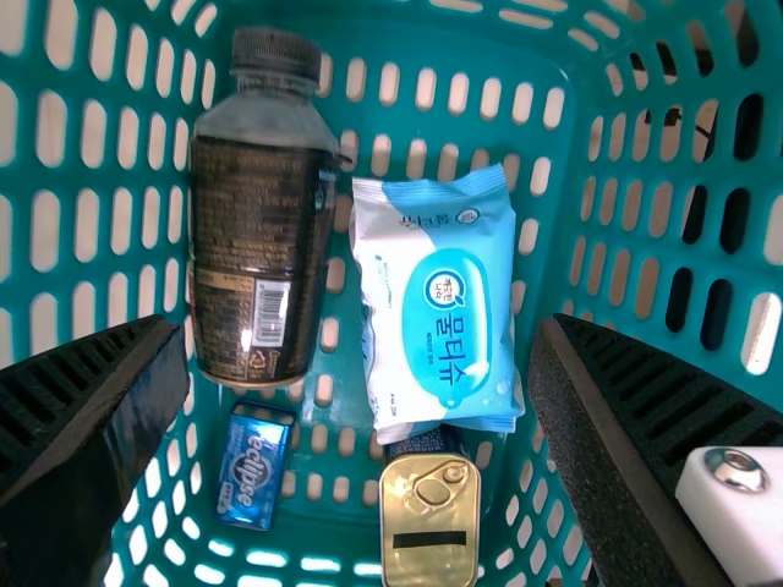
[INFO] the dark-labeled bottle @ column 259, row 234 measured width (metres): 0.063
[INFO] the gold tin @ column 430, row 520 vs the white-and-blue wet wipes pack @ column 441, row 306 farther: gold tin
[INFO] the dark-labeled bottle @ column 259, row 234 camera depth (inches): 8.2
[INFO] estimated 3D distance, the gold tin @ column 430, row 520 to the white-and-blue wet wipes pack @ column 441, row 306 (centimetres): 13.0
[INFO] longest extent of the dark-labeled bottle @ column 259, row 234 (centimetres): 16.4
